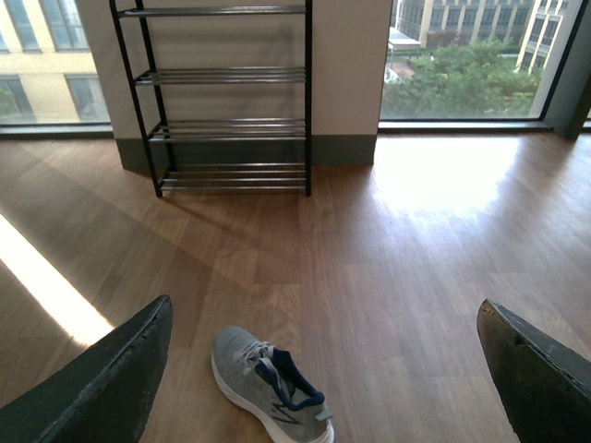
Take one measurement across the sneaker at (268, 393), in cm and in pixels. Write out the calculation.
Physical size ≈ 9.2 cm
Endpoints: (251, 412), (295, 367)
Size in the image = √((295 − 251)² + (412 − 367)²) = 63 px
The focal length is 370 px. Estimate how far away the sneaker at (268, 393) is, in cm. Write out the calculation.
Depth = focal length × physical size / size in the image = 370 × 9.2 / 63 = 54.0 cm
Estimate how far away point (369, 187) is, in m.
1.218
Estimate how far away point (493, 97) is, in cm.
159.7
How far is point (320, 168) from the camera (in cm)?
135.6
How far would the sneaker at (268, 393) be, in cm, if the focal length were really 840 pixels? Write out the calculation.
Depth = focal length × physical size / size in the image = 840 × 9.2 / 63 = 122.7 cm
